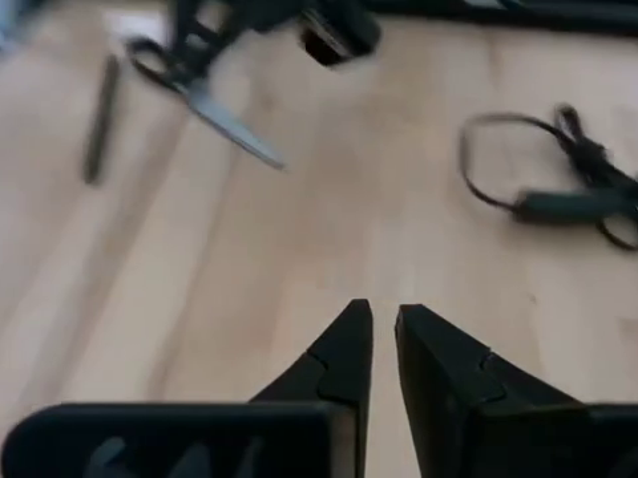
### is point column 461, row 343 more distant from the lens than point column 210, row 307
no

### is point column 509, row 369 more distant from the lens than point column 597, row 295
no

### Estimate the camera's range to point column 239, row 335. Give it in mm.
about 227 mm

### What's the distance to point column 49, row 290 from the camera position (mm)?
about 243 mm

